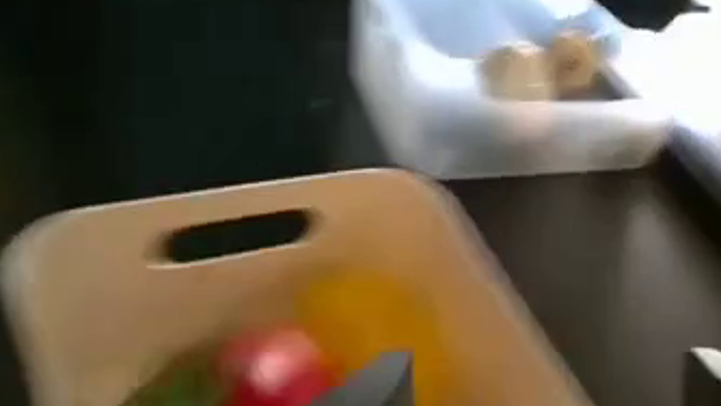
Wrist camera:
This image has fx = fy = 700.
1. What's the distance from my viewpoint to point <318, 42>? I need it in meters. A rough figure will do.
Approximately 0.49 m
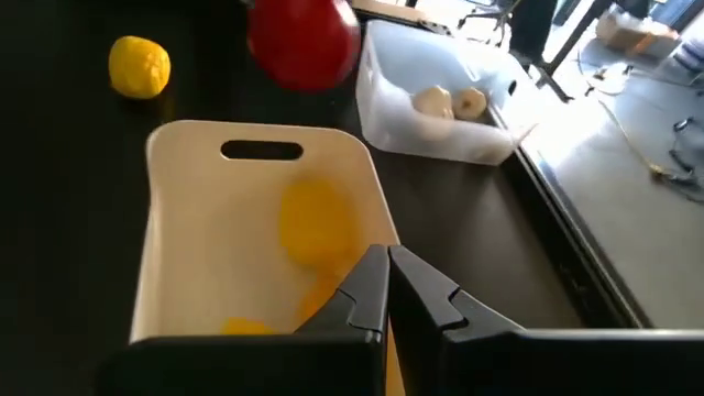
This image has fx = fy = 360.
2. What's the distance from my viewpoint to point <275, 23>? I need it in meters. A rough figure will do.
Approximately 0.21 m
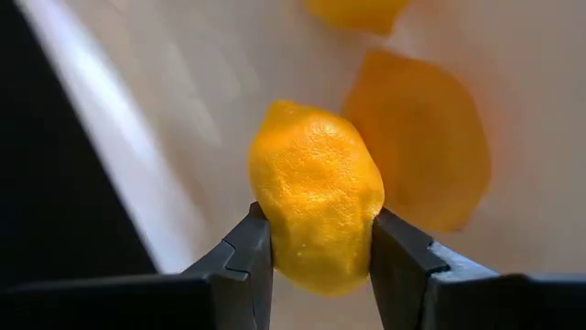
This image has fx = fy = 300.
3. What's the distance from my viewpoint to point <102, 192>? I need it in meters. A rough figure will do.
Approximately 0.15 m
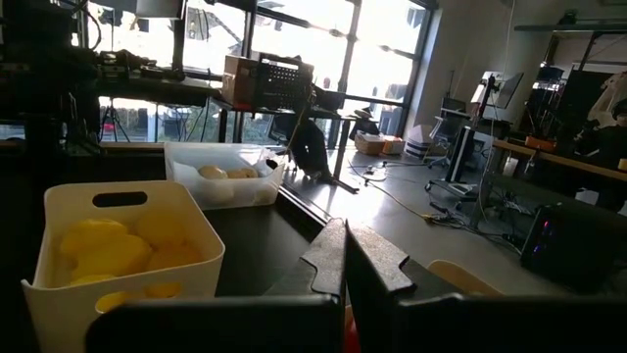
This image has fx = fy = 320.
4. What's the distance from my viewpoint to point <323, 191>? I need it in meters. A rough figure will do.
Approximately 3.36 m
